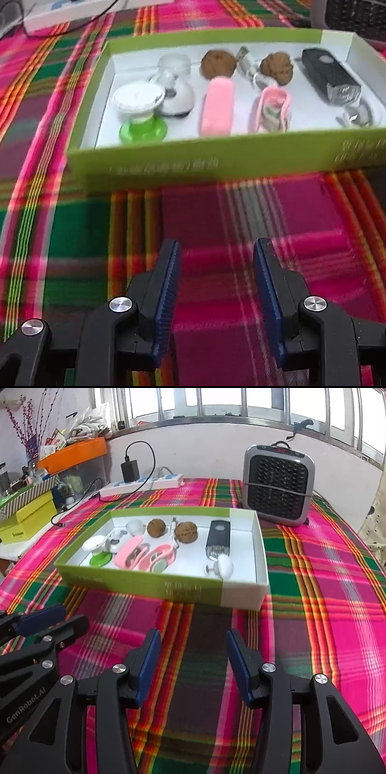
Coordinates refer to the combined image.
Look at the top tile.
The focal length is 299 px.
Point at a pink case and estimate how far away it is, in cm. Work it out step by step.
Location: (218, 106)
Edge pixels: (202, 105), (234, 108)
Apparent size = sqrt((234 - 202)**2 + (108 - 105)**2) = 32 px
True size ~ 2.0 cm
Depth = focal length * true size / apparent size = 299 * 2.0 / 32 = 18.7 cm
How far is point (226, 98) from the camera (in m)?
0.189
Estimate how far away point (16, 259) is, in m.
0.136
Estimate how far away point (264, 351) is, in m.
0.111
